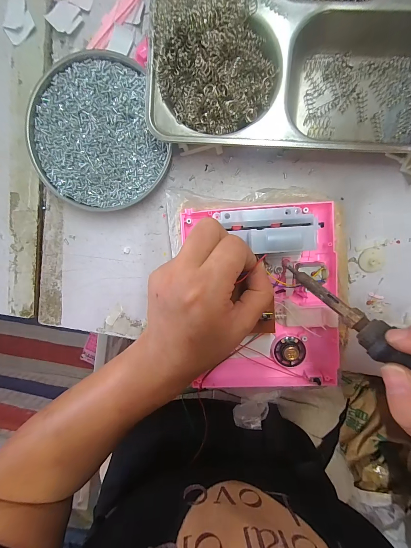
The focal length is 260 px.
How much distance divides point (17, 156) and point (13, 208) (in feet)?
0.17

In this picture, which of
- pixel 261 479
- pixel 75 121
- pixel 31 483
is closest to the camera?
pixel 31 483

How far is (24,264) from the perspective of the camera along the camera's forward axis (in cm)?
27.5

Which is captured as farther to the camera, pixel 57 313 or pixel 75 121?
pixel 57 313

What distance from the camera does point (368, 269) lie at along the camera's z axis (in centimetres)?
25.8

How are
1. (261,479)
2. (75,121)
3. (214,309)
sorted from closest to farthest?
(214,309)
(75,121)
(261,479)

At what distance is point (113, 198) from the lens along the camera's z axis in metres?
0.26

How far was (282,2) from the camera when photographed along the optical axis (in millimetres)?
200

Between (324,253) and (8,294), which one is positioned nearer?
(324,253)

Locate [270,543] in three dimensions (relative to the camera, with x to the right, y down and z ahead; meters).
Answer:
(0.043, 0.177, 0.168)

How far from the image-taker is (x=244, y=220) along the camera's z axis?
21.4cm

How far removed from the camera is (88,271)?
0.28 metres

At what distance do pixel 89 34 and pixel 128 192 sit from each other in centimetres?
15.4

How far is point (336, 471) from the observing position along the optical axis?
0.35 metres

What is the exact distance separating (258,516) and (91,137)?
348 millimetres

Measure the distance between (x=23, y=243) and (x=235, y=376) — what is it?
25.8 centimetres

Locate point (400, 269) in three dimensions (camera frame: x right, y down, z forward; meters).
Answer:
(0.198, -0.005, 0.260)

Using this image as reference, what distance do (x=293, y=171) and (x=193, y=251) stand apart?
0.15 meters

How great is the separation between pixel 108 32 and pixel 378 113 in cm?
26.3

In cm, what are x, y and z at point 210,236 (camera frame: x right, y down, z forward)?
(0.4, -2.5, 17.5)

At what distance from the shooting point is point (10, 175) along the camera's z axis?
0.862 ft

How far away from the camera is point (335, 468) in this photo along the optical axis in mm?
351

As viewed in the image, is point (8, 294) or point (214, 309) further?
point (8, 294)
